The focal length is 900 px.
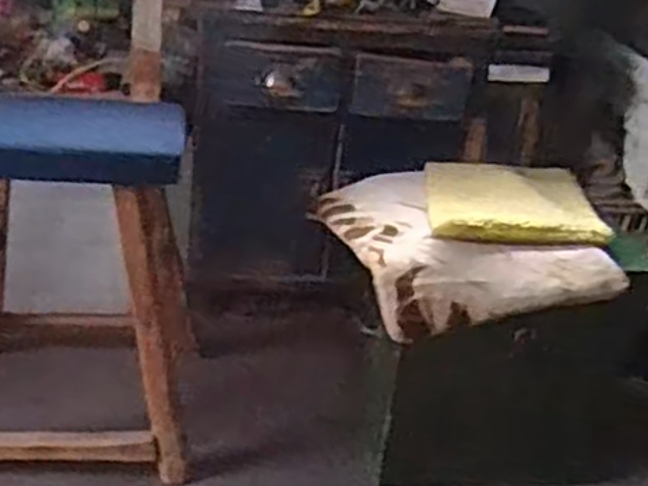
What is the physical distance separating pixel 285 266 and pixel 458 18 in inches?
18.77

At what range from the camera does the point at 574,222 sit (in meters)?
1.135

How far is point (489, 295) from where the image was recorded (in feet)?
3.535

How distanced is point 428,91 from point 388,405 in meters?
0.496

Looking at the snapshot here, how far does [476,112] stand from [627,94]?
24.4cm

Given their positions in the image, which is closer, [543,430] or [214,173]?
[543,430]

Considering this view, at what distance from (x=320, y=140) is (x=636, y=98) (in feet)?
1.676

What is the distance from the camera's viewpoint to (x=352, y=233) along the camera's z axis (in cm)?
114.1

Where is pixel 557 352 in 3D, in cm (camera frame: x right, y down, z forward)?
(30.8, 14.5, 120.5)

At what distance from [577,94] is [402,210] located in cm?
44.6

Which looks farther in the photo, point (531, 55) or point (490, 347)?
point (531, 55)

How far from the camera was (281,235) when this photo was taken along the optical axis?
1.478 m

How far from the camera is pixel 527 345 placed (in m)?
1.209

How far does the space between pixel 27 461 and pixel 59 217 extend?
353mm

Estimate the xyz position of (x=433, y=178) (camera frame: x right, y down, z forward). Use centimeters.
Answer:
(15.3, -9.1, 126.9)

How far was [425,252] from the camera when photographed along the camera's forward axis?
110.0 cm

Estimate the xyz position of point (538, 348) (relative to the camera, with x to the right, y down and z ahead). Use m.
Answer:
(0.283, 0.140, 1.207)

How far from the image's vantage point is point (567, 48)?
1.417 meters

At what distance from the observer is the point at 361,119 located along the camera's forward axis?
4.638 ft

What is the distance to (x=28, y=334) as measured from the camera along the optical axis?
1.320 metres
